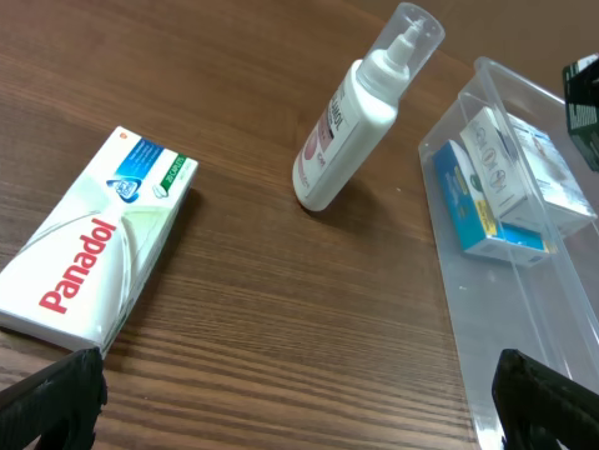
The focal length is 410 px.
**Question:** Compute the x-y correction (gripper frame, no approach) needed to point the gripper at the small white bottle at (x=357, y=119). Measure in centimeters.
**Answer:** 3.2 centimeters right; 2.4 centimeters up.

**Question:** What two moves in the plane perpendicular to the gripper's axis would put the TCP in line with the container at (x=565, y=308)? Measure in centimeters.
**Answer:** 14.1 centimeters right; 6.1 centimeters down.

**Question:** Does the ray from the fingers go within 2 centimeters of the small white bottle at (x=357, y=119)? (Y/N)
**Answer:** N.

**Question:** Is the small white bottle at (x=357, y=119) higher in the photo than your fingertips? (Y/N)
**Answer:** Y.

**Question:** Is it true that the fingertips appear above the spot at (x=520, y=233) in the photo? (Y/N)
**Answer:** N.

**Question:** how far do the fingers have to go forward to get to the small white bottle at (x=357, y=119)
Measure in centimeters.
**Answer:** 16.6 centimeters.

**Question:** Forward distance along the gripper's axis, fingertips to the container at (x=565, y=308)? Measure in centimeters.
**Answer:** 10.2 centimeters.

